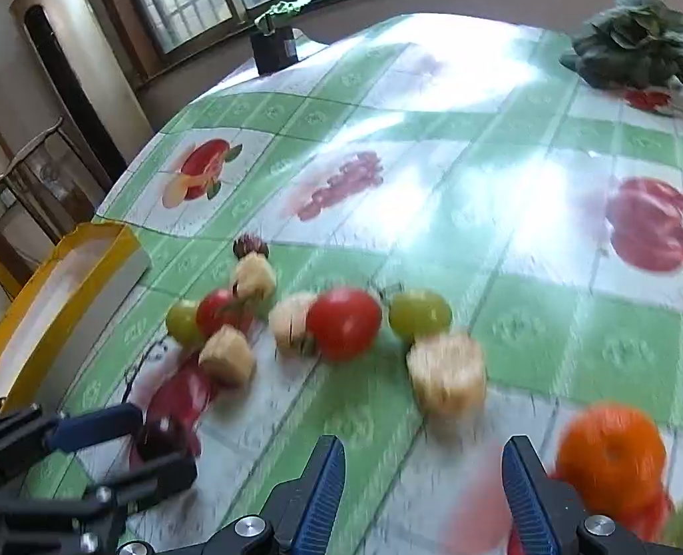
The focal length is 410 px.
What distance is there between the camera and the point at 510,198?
22.7cm

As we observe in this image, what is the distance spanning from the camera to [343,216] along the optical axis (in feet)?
0.886

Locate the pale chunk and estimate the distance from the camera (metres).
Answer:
(447, 382), 0.140 metres

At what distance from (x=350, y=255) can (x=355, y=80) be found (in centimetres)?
27.0

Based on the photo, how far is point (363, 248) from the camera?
0.780 feet

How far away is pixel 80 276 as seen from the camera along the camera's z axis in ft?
1.273

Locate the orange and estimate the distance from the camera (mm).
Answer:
[610,457], 88 mm

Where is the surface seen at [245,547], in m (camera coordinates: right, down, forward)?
(-0.021, 0.052, 0.067)

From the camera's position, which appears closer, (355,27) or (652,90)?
(652,90)

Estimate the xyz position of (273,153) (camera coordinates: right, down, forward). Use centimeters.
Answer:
(-6.9, -12.2, 38.7)

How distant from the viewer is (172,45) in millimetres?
1755

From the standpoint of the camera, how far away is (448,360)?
0.147m

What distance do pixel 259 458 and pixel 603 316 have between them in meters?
0.163

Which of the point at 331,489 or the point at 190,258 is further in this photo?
the point at 190,258

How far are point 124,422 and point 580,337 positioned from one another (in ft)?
0.770

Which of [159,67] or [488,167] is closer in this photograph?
[488,167]

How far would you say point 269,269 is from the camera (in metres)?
0.234

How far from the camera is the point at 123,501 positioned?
126mm

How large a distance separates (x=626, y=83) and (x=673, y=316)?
0.295 metres
